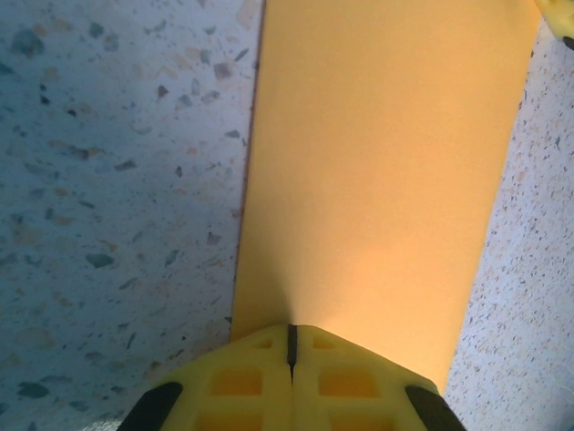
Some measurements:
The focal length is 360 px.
The distance from the camera to the strip seen at (380, 170) is 9.5 cm.
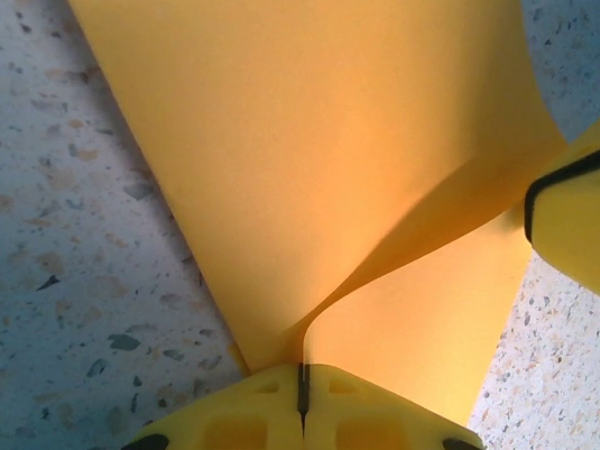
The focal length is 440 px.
The distance from the camera to the sheet seen at (310, 128) is 8.5 cm.
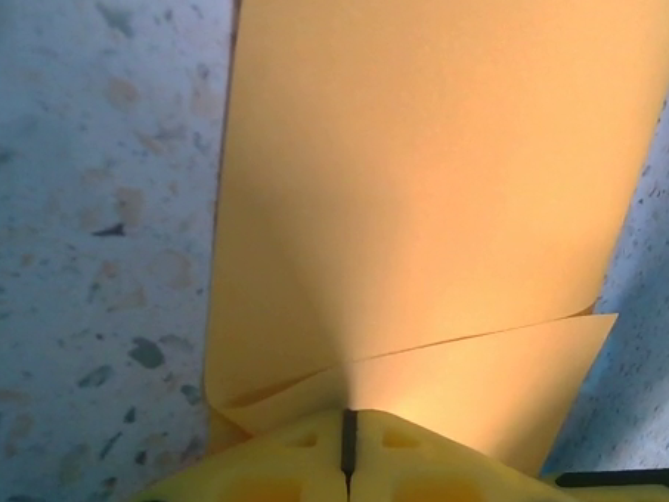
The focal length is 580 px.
The distance from the camera to the paper seen at (460, 129) is 8.8 cm.
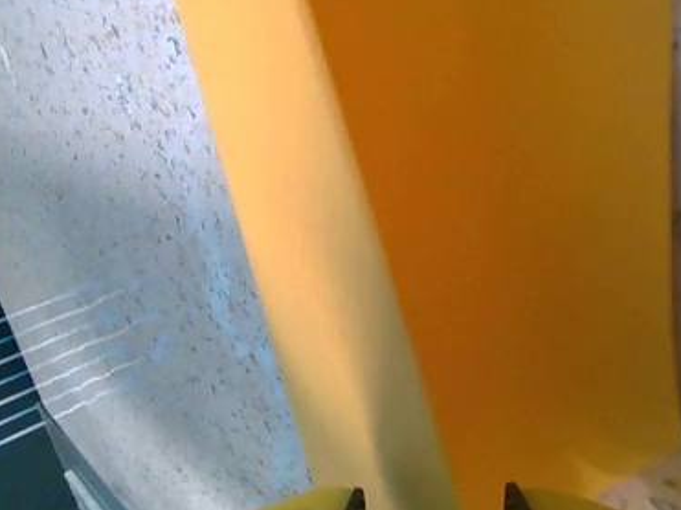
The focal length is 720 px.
The distance from the camera to the sheet seen at (478, 138) is 7.2 cm.
